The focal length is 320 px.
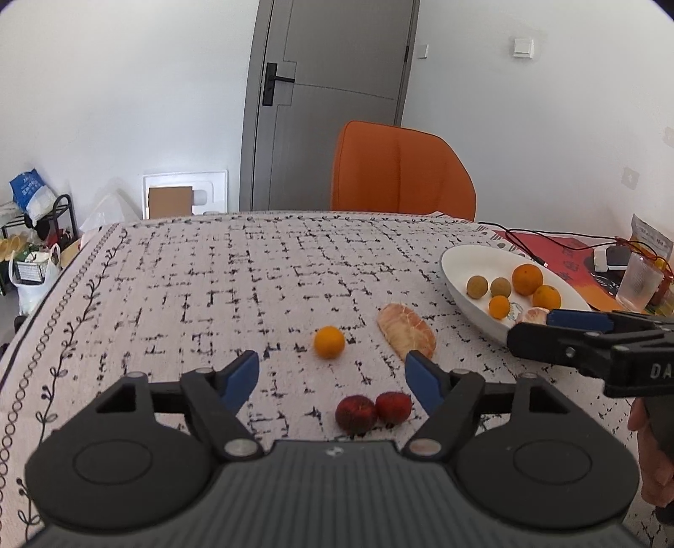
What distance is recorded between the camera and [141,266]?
0.300 metres

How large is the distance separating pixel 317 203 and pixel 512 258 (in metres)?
1.462

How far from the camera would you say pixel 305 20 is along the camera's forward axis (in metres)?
1.174

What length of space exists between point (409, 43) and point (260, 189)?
121.4 centimetres

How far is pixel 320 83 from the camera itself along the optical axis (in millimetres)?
1394

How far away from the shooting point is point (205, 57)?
3.757ft

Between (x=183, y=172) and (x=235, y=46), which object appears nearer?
(x=235, y=46)

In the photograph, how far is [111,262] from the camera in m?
0.296

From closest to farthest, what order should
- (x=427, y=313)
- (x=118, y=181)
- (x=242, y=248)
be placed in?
(x=427, y=313) → (x=242, y=248) → (x=118, y=181)

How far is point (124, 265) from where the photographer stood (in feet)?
0.970

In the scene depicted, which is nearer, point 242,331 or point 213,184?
point 242,331

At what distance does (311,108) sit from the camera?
1.454 metres

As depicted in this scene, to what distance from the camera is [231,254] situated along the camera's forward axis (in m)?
0.348

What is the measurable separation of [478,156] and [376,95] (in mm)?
734

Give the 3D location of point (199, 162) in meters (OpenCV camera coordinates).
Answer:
(-0.694, -0.609, 1.430)

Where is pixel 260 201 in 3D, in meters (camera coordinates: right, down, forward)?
(-0.399, -0.431, 1.636)

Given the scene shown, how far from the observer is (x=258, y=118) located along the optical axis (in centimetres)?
139.8

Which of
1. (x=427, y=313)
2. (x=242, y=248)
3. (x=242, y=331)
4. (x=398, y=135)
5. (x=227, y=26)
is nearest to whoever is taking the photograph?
(x=242, y=331)

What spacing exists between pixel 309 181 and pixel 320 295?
148.0cm

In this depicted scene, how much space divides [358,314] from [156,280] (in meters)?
0.205

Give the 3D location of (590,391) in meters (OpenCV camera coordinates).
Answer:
(0.252, 0.109, 0.216)

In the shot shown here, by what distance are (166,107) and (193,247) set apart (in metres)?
1.362

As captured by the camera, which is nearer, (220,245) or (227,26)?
(220,245)
